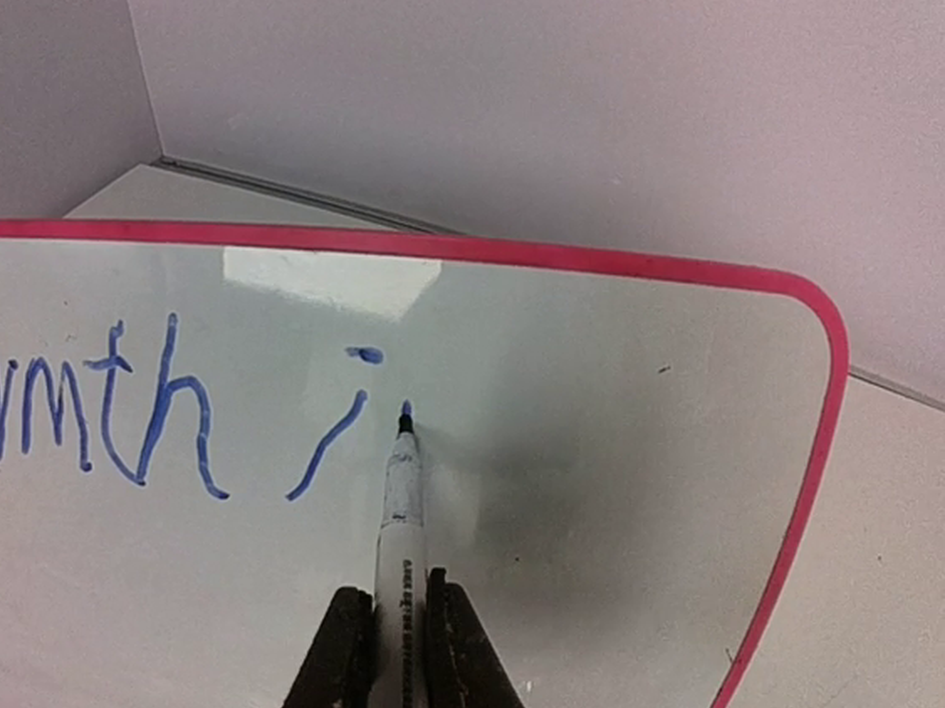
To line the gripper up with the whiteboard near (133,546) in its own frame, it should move 9 cm left and 5 cm down.
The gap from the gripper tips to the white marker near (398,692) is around 2 cm.
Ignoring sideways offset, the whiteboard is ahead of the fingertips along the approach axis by 5 cm.
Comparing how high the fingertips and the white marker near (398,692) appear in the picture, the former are higher.
